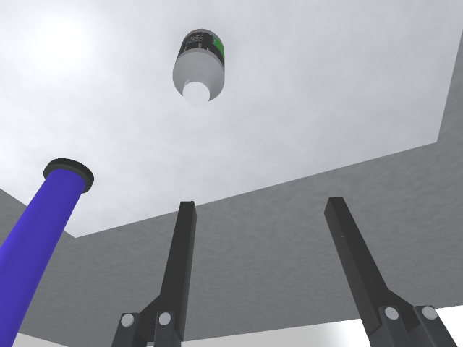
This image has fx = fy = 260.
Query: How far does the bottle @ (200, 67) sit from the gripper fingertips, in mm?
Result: 199 mm.
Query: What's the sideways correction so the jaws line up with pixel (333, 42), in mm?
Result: 134 mm to the right.
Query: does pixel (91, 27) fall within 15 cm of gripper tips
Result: No.
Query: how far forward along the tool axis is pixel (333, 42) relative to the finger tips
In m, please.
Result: 0.299 m.
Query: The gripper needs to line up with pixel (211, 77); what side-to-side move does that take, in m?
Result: 0.038 m to the left.
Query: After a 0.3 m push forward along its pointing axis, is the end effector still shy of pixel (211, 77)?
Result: No.
